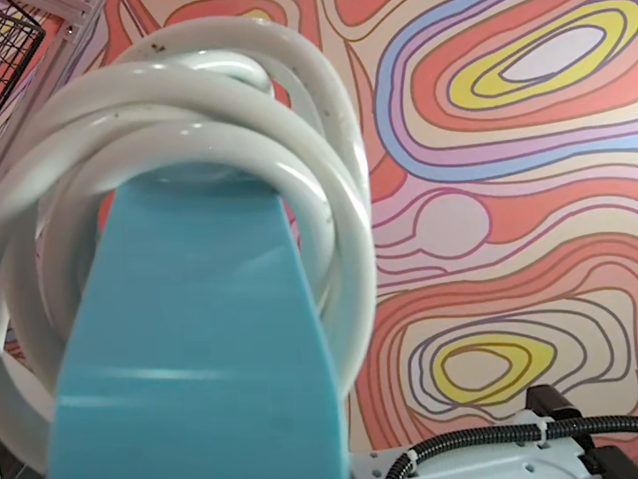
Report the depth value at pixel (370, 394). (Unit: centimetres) Around 87.8 cm.
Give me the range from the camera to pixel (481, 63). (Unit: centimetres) Around 79.9 cm.
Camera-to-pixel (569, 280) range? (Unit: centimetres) Around 85.3 cm.
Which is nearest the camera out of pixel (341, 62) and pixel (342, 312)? Pixel (342, 312).
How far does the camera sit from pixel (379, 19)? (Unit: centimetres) Around 78.9 cm.
